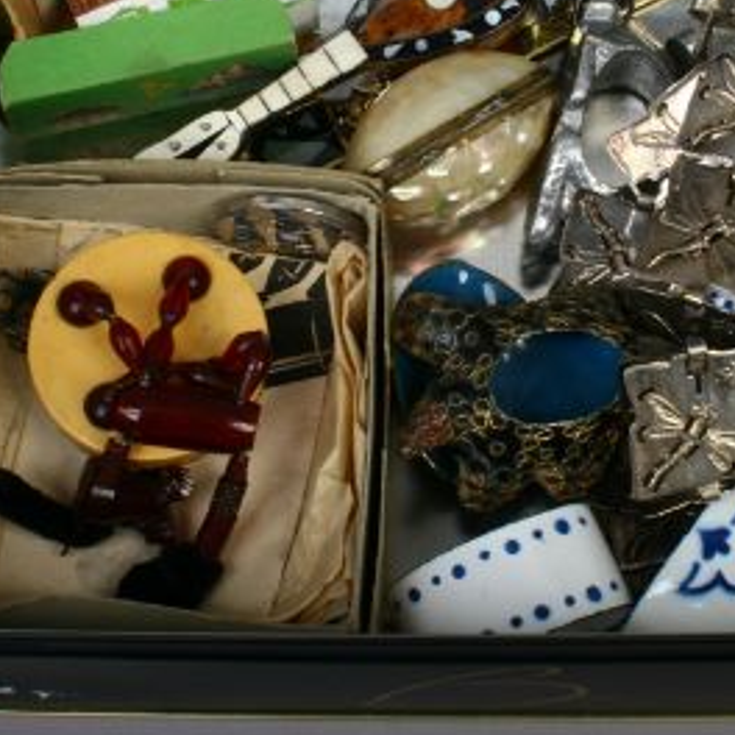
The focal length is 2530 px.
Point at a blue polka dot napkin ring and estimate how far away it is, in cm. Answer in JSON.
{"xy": [516, 580], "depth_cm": 51.0}
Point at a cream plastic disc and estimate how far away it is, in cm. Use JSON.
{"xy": [140, 307], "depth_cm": 52.2}
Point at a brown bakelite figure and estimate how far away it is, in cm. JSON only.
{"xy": [168, 413], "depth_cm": 48.8}
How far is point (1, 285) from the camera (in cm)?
53.6
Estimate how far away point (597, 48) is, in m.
0.563
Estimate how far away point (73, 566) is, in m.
0.525
